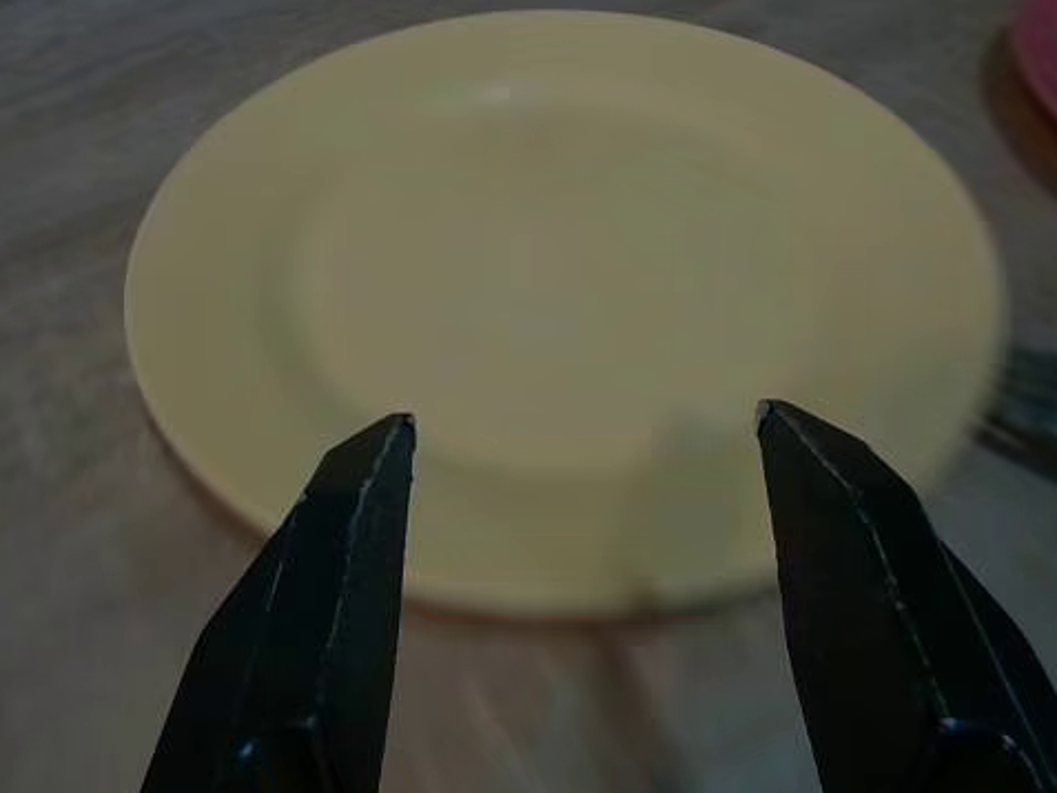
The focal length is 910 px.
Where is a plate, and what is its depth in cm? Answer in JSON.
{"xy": [555, 286], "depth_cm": 23.0}
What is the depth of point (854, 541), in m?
0.081
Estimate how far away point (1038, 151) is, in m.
0.272
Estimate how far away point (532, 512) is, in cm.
17.7
